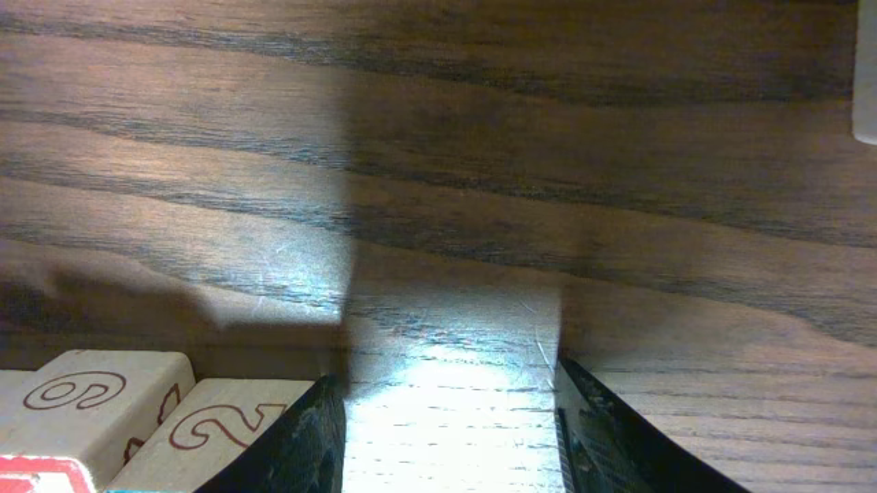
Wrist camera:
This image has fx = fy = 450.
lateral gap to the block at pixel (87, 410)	left by 6 cm
